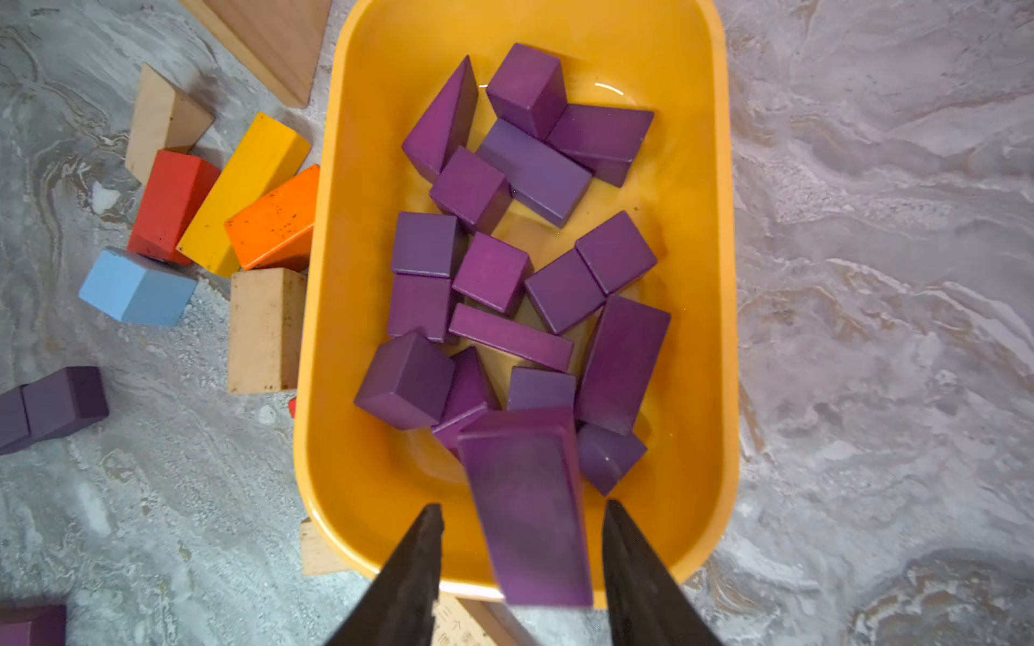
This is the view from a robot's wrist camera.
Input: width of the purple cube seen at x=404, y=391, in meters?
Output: 0.04 meters.
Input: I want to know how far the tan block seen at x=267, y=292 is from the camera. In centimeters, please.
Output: 19 centimeters.
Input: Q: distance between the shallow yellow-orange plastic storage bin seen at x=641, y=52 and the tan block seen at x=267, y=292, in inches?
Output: 9 inches.
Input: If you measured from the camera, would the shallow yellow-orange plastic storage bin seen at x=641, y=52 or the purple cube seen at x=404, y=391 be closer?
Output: The purple cube.
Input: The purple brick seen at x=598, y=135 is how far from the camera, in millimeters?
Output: 192 millimeters.
